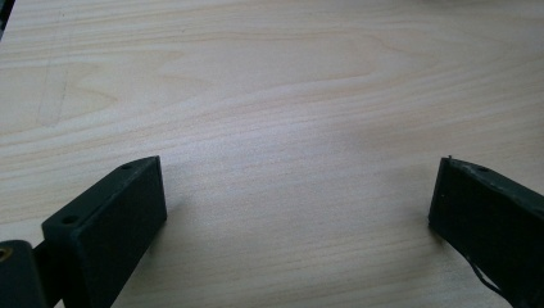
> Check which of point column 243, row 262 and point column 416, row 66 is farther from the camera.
Point column 416, row 66.
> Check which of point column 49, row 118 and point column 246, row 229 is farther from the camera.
Point column 49, row 118.
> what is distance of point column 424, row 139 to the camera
Approximately 111 millimetres.
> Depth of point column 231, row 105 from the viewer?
Approximately 120 millimetres.
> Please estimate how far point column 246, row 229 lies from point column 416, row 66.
Approximately 106 millimetres.
